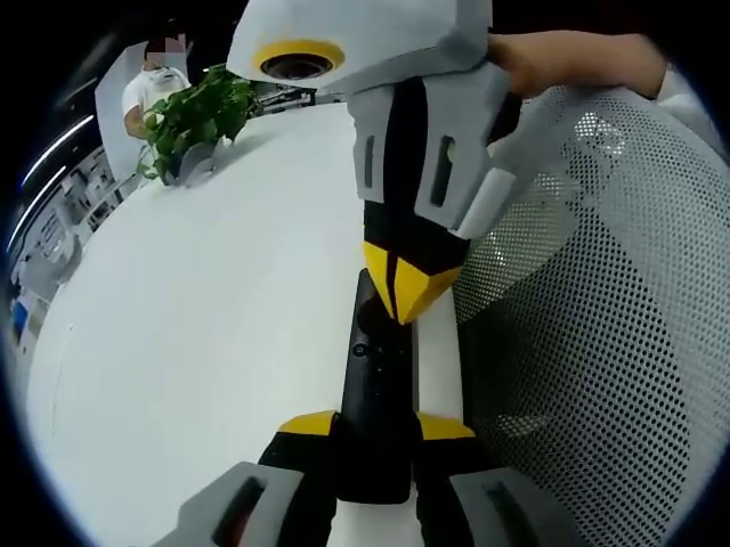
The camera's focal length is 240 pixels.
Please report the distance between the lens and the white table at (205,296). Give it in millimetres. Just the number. 179
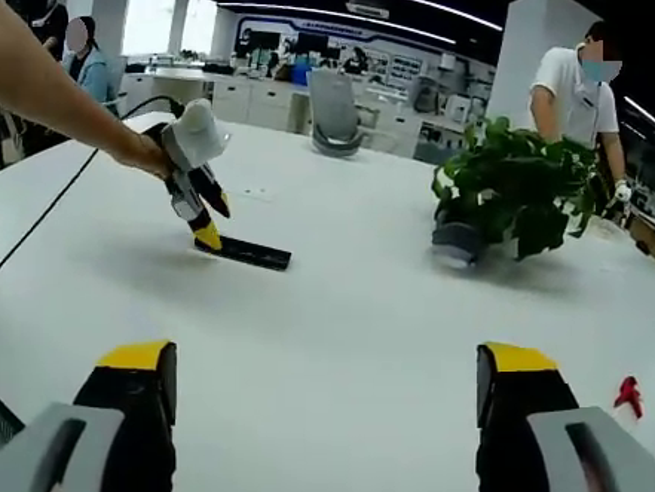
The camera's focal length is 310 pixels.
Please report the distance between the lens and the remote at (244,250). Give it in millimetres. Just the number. 462
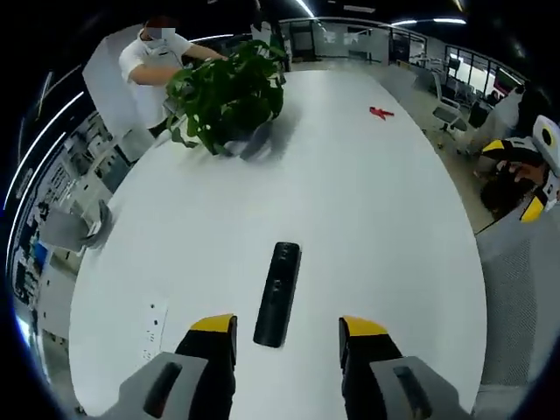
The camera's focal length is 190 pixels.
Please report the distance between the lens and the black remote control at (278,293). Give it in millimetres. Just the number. 236
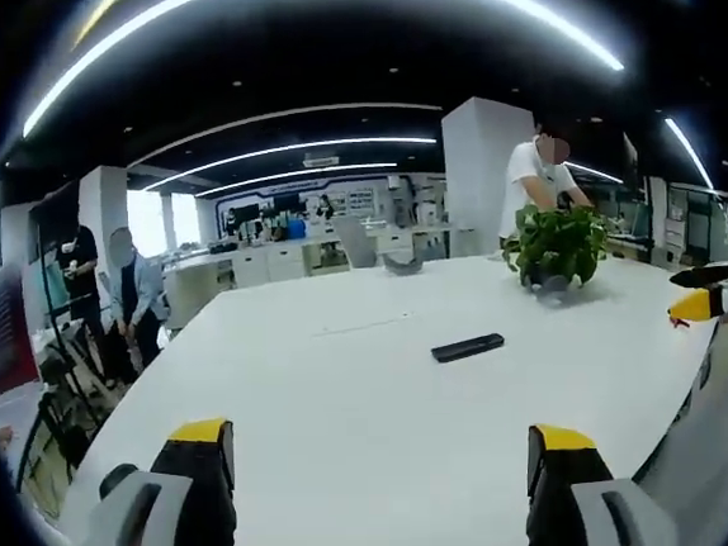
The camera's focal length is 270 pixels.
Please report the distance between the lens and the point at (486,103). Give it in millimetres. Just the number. 2387
